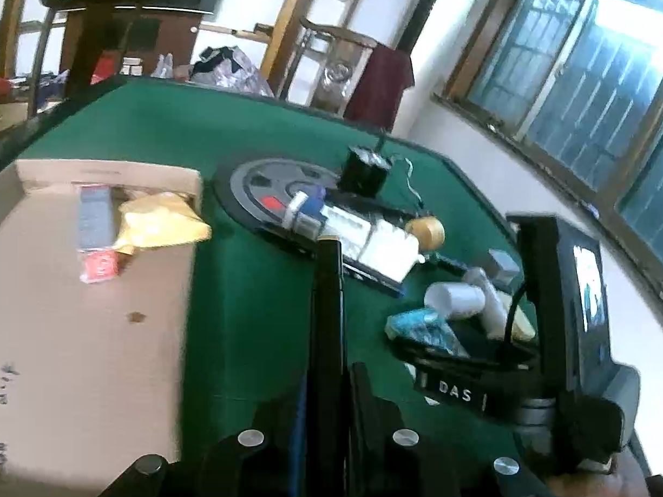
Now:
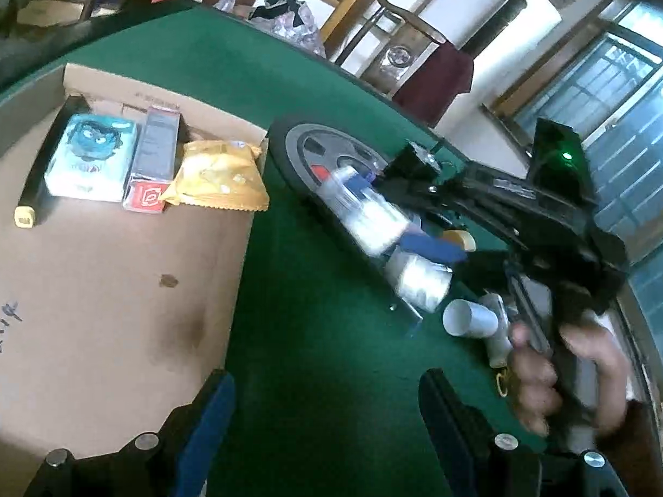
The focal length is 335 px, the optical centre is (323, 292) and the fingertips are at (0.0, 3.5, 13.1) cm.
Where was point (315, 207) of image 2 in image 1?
[265, 235]
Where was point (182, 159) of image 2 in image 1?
[121, 221]
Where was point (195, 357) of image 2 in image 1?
[160, 376]
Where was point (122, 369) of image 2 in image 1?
[103, 398]
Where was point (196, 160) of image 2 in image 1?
[135, 216]
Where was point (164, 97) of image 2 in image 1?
[106, 167]
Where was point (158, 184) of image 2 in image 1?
[105, 252]
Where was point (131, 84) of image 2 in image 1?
[77, 164]
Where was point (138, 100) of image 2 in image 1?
[84, 176]
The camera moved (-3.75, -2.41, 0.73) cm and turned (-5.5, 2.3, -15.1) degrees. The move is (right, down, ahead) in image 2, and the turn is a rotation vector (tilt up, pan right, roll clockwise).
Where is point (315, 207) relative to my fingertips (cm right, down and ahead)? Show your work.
Same point in image 1: (265, 235)
Lens distortion: small
With the camera's turn undone = (265, 235) rotated by (5.5, -2.3, 15.1) degrees = (271, 186)
Shift in x = 271 − 315 = -44 px
Pixels from centre = 271 − 323 = -52 px
Depth = (focal length × move right − pixels from centre × move ahead) / shift = (335 × (-3.75) − (-52) × 0.73) / (-44) = (-1256.25 − (-37.96)) / (-44) = -1218.29 / (-44) = 27.7 cm
Right of the camera ≈ -0.7 cm
Down from the camera ≈ -7.2 cm
From the fingertips = (right, down, depth) − fingertips = (-0.7, -7.2, 27.7) − (0.0, 3.5, 13.1) = (-0.7, -10.7, 14.6) cm
If I closed now, would that point be between the fingertips? no
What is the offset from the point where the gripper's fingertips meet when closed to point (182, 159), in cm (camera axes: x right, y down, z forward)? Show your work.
Same point in image 1: (121, 221)
Lens distortion: too large to triangulate
Depth by eye ≈ 18.8 cm
Right of the camera ≈ -9.0 cm
Down from the camera ≈ -8.5 cm
From the fingertips = (right, down, depth) − fingertips = (-9.0, -8.5, 18.8) − (0.0, 3.5, 13.1) = (-9.0, -12.0, 5.7) cm
If I closed now, would that point be between the fingertips? no
